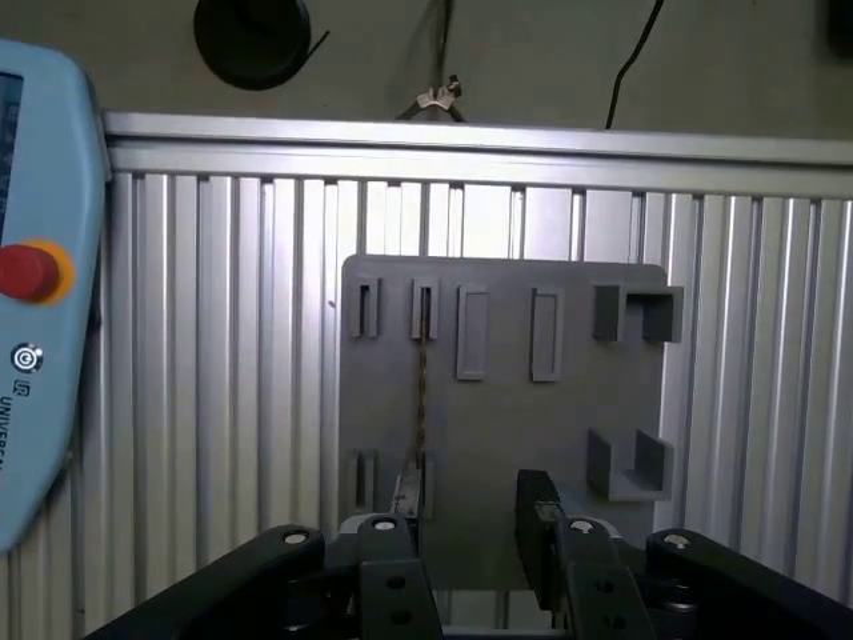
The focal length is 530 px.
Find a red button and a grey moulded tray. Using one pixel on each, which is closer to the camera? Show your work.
Red button: pixel (28, 267), depth ~ 27.7 cm
Grey moulded tray: pixel (547, 350), depth ~ 32.9 cm
Comparison: 27.7 < 32.9
Answer: red button
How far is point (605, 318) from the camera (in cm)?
31.5
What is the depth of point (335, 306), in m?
0.335
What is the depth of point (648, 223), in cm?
34.1
